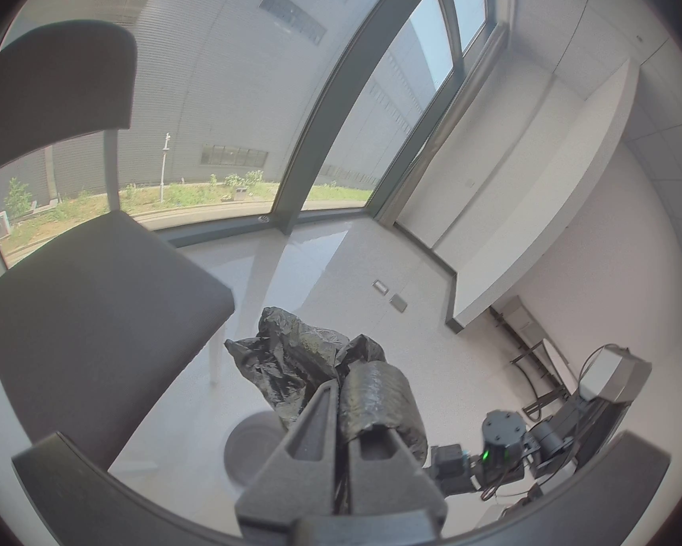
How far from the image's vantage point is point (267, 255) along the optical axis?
3.574 feet

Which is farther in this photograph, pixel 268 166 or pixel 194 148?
pixel 268 166

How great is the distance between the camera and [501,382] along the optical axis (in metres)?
1.343

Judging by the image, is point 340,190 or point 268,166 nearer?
point 268,166

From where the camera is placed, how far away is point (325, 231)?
162.1 cm

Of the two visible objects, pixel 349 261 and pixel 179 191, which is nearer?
pixel 179 191

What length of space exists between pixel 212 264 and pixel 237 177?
0.453m

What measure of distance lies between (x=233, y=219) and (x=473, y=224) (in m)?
2.504

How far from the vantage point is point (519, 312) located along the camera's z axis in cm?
194.4

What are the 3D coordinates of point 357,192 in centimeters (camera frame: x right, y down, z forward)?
(17.0, -83.4, 205.4)

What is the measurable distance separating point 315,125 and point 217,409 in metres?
1.309

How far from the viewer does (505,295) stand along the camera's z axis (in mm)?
2197

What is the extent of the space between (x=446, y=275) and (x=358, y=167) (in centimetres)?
169.6

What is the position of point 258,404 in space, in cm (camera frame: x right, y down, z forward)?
(-26.2, 42.1, 55.9)

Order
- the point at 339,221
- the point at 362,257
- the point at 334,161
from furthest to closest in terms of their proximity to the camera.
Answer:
the point at 339,221 → the point at 362,257 → the point at 334,161

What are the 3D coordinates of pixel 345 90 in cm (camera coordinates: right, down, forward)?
(3.1, -90.9, 81.9)

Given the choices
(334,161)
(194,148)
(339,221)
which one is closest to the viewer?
(194,148)

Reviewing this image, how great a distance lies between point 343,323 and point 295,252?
0.524 meters

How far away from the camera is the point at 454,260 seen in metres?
2.450

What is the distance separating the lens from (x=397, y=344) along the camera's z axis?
42.79 inches

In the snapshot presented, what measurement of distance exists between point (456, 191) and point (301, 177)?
198.8 cm

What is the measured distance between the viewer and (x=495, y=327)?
2.114m

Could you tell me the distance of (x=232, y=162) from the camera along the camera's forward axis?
0.824m
